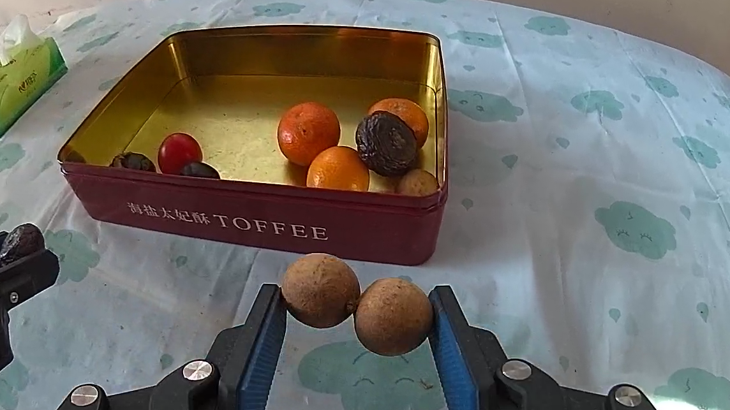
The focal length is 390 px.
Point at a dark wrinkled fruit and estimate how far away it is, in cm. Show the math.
Position in the image: (387, 146)
Opposite edges: (361, 119), (410, 168)
Apparent span = sqrt((410 - 361)^2 + (168 - 119)^2) = 69 px
Actual span: about 3.8 cm
Depth = focal length * actual span / apparent span = 390 * 3.8 / 69 = 21.5 cm
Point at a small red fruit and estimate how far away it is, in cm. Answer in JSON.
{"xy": [178, 149], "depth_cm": 23.3}
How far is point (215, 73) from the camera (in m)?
0.336
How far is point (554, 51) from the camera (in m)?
0.376
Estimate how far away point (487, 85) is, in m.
0.320
